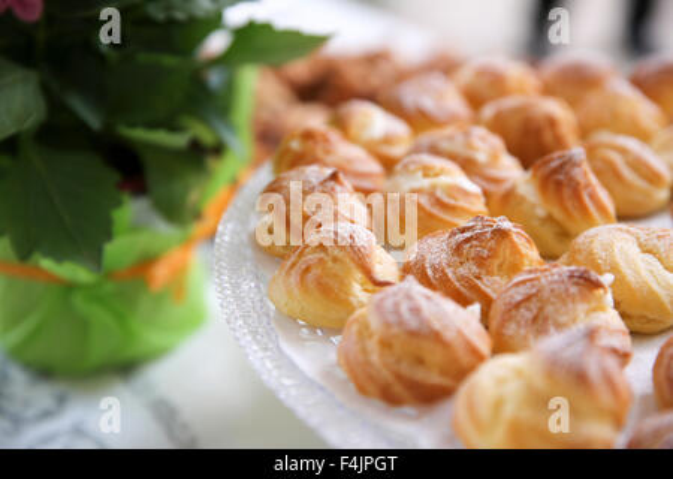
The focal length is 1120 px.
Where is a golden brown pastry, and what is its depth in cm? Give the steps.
Pixel: (546, 395)
Edges: (453, 416), (625, 379)
Span in the image = √((625 - 453)² + (416 - 379)²) = 176 px
Actual span ≈ 5.1 cm
Distance from the camera = focal length · actual span / span in the image = 1120 · 5.1 / 176 = 32.5 cm
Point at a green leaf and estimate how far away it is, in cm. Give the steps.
Pixel: (268, 45)
Edges: (217, 60), (326, 38)
Span in the image = √((326 - 217)² + (60 - 38)²) = 111 px
Actual span ≈ 5.3 cm
Distance from the camera = focal length · actual span / span in the image = 1120 · 5.3 / 111 = 53.5 cm
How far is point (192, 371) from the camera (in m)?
0.594
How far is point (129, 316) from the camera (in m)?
0.565
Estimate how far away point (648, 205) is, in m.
0.441
